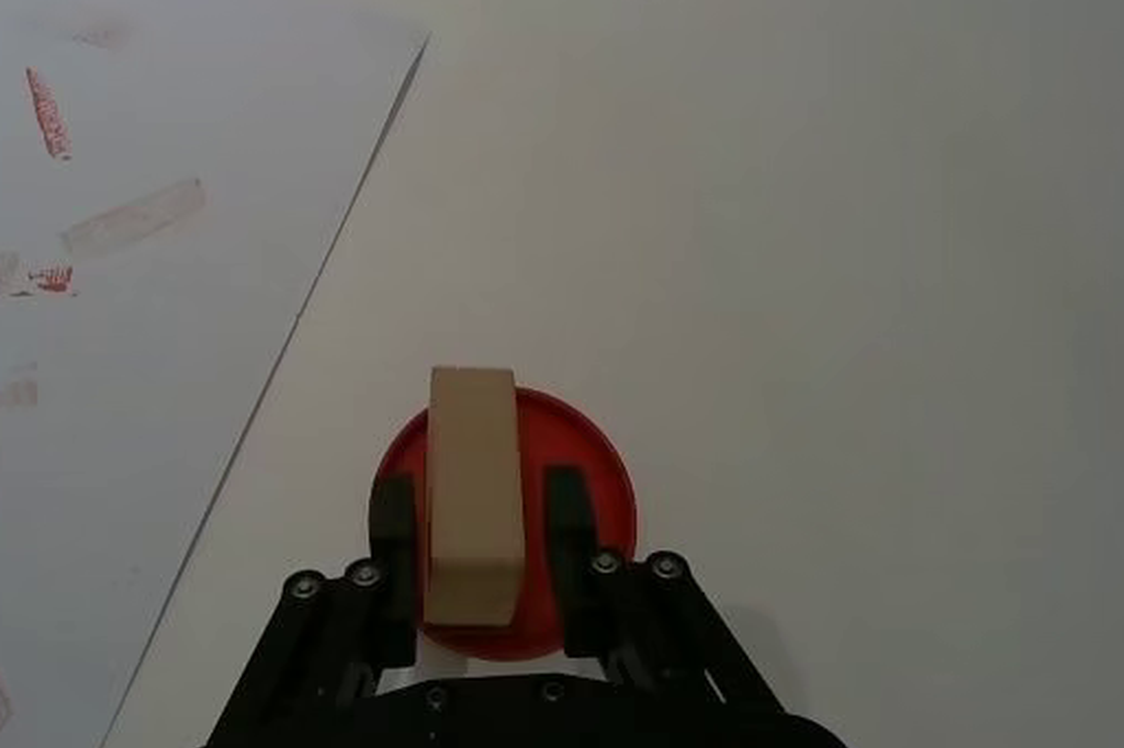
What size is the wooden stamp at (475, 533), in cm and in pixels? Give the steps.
Real size ≈ 5.0 cm
Endpoints: (474, 626), (478, 369)
Size in the image = √((478 - 474)² + (626 - 369)²) = 257 px
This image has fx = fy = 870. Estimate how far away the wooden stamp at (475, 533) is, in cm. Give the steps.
Distance from the camera = focal length × real size / size in the image = 870 × 5.0 / 257 = 16.9 cm
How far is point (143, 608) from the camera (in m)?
0.21
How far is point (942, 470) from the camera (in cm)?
22.0
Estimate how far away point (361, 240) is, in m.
0.25
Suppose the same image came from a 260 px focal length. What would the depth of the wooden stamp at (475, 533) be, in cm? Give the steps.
Distance from the camera = focal length × real size / size in the image = 260 × 5.0 / 257 = 5.1 cm
